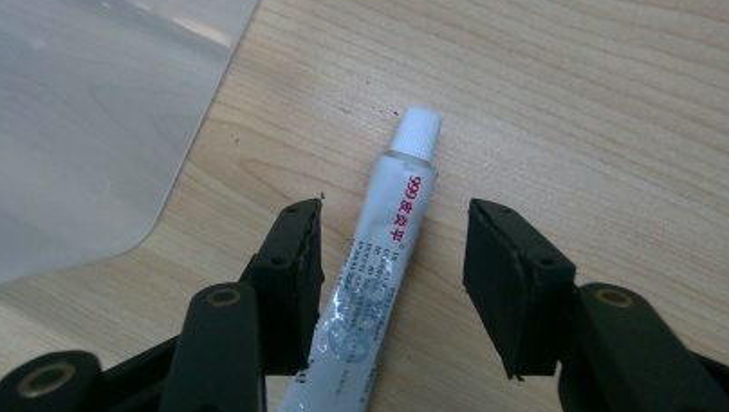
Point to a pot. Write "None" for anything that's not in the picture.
None

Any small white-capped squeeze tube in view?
yes

